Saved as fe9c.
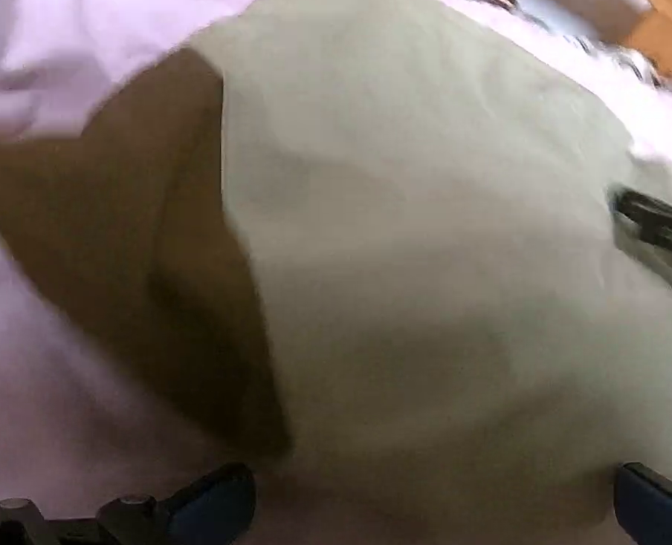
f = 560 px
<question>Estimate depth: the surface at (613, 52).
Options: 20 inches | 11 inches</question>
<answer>20 inches</answer>
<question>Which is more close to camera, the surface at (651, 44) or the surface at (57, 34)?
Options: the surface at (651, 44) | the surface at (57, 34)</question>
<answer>the surface at (57, 34)</answer>
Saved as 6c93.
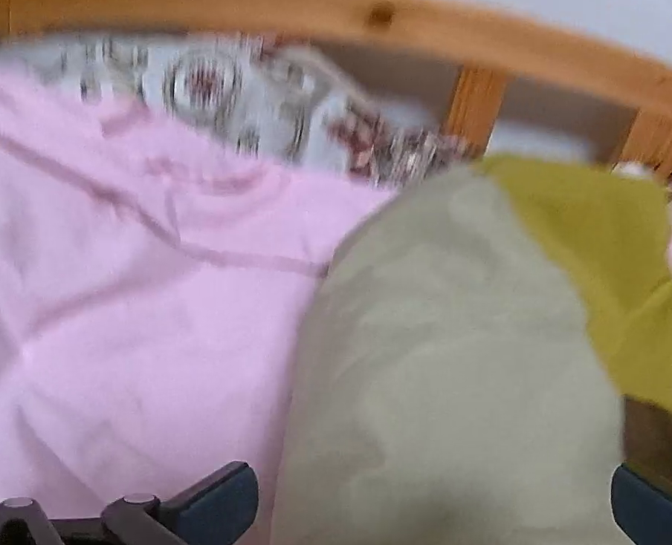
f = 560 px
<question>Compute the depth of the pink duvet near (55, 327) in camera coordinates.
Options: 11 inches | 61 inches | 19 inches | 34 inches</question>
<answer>11 inches</answer>
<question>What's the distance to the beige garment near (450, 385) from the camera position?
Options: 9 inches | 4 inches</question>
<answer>9 inches</answer>
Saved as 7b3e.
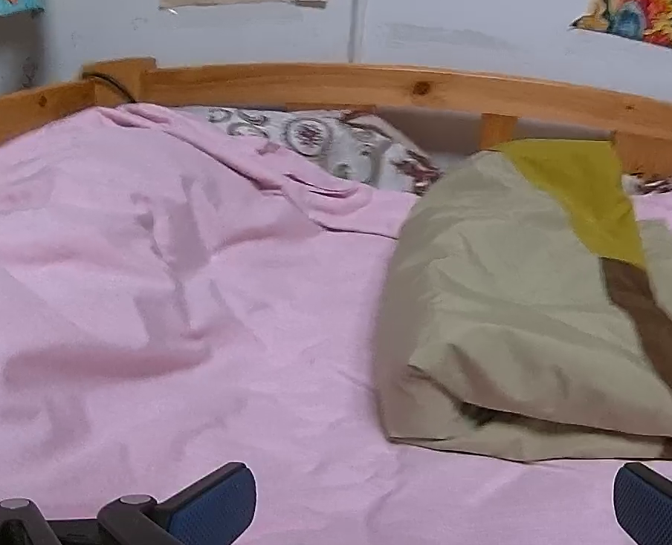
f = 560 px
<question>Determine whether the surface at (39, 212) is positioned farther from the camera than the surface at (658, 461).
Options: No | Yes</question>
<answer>Yes</answer>
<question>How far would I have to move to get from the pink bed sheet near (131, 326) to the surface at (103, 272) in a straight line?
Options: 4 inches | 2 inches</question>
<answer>2 inches</answer>
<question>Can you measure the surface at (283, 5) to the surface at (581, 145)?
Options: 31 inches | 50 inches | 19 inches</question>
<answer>19 inches</answer>
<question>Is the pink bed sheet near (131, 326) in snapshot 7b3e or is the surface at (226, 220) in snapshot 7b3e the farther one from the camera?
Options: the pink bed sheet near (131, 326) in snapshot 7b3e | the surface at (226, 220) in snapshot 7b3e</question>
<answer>the surface at (226, 220) in snapshot 7b3e</answer>
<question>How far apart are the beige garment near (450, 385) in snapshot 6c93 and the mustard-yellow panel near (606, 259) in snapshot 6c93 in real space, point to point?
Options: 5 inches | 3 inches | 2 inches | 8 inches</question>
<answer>5 inches</answer>
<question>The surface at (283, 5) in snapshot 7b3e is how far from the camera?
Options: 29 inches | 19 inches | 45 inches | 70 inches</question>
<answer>29 inches</answer>
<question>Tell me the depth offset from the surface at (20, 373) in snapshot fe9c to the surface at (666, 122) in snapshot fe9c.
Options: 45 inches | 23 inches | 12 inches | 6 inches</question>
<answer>12 inches</answer>
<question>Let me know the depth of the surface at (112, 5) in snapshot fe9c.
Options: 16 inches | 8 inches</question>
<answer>8 inches</answer>
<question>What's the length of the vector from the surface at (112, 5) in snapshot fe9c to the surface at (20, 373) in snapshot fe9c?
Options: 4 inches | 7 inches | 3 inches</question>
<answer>7 inches</answer>
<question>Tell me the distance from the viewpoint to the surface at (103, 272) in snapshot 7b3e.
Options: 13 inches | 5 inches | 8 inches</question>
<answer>13 inches</answer>
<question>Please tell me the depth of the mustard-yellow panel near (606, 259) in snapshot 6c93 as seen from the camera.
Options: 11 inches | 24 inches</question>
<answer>11 inches</answer>
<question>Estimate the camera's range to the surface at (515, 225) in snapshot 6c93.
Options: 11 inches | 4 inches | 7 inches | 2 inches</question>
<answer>11 inches</answer>
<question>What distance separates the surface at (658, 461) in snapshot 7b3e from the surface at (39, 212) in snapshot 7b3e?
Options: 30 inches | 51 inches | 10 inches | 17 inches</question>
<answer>17 inches</answer>
